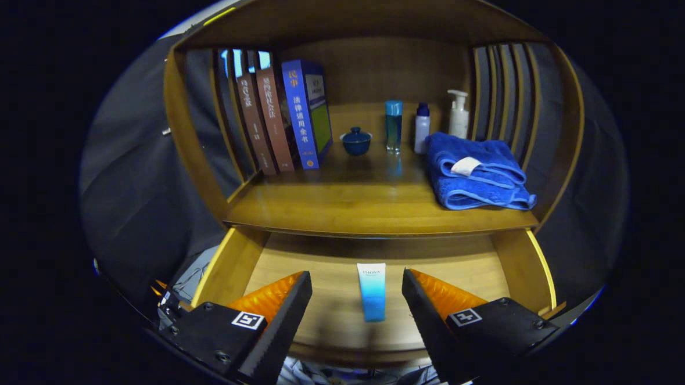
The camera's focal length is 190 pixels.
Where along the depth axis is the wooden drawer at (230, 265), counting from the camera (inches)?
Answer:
10.2 inches
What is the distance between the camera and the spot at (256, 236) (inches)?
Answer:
13.8 inches
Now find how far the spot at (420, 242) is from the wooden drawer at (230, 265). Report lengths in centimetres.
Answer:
35.0 centimetres
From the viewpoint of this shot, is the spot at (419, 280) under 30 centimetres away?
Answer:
yes
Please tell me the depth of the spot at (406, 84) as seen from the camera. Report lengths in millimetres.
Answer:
396 millimetres
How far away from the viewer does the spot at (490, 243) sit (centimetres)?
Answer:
28.9 centimetres
